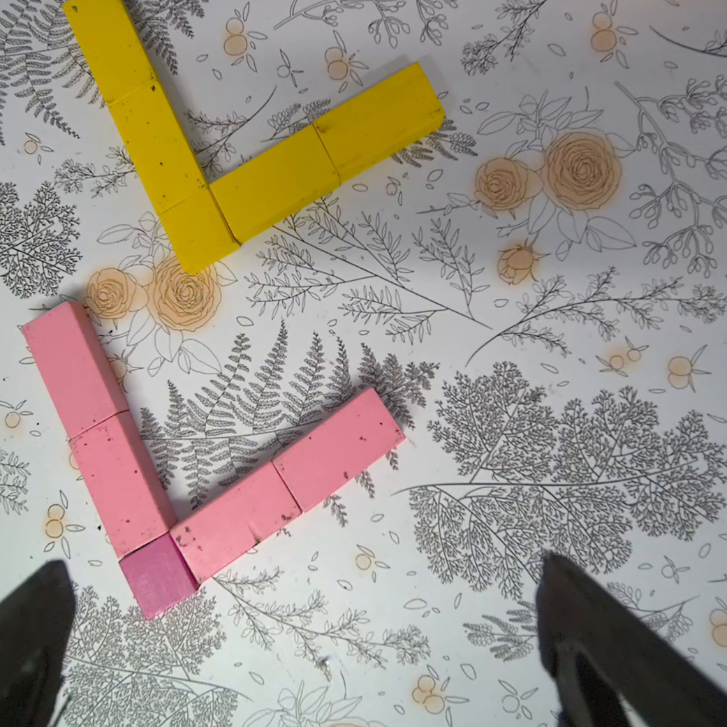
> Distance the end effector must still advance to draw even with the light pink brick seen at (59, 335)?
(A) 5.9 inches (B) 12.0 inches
(A) 5.9 inches
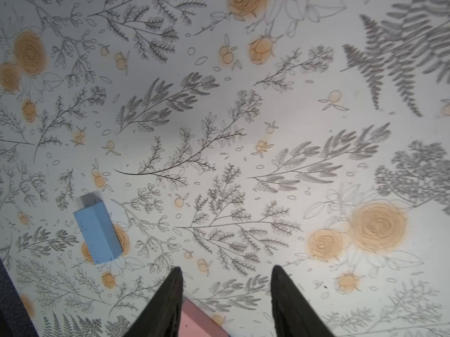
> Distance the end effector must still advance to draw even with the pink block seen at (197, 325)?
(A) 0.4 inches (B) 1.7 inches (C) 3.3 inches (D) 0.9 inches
(B) 1.7 inches
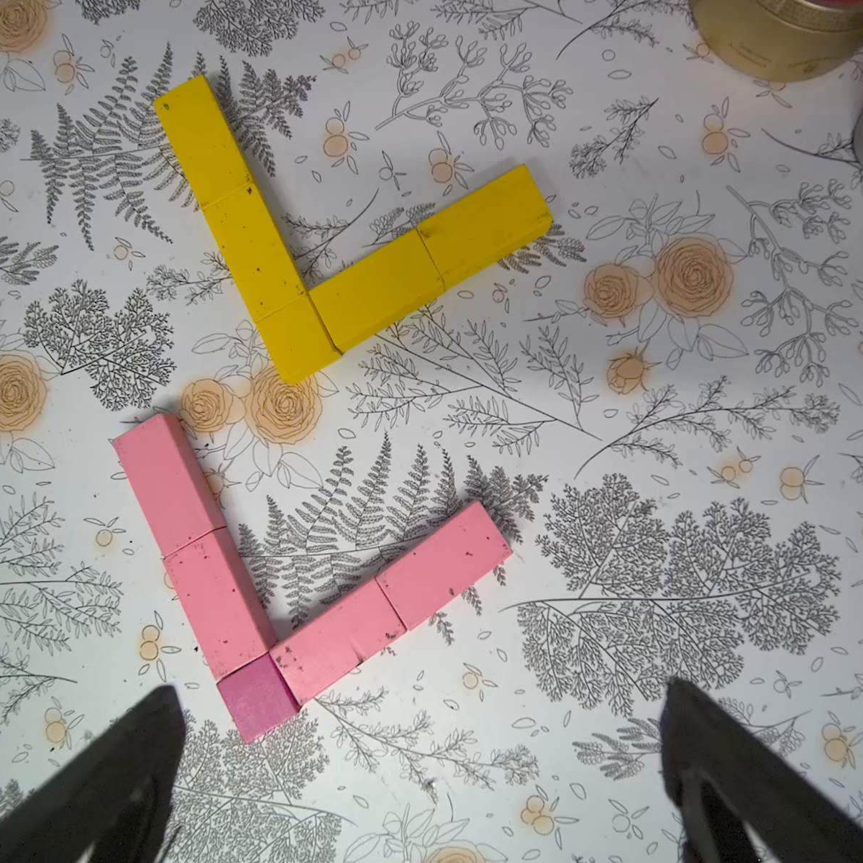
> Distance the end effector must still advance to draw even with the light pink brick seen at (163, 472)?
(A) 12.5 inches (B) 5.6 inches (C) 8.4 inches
(B) 5.6 inches
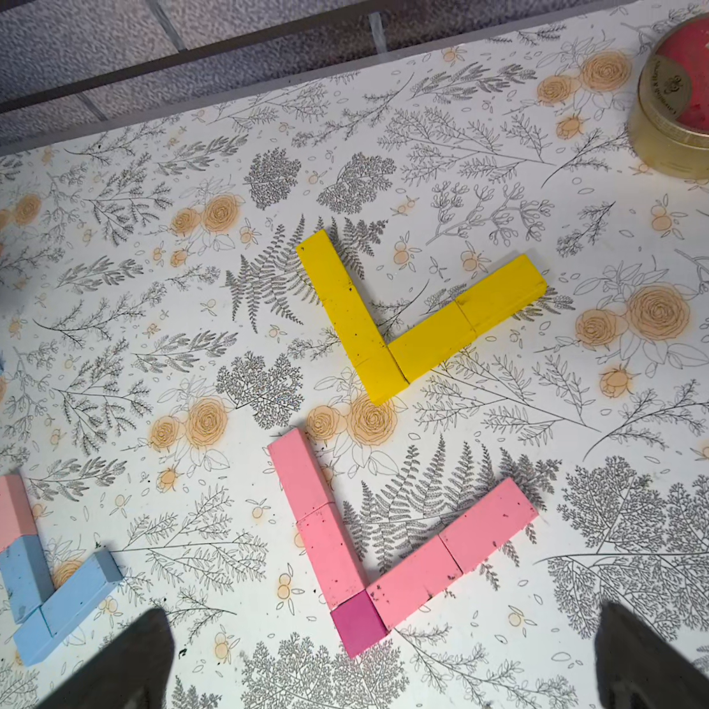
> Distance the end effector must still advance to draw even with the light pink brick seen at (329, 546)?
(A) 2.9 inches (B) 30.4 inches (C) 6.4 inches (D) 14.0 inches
(C) 6.4 inches
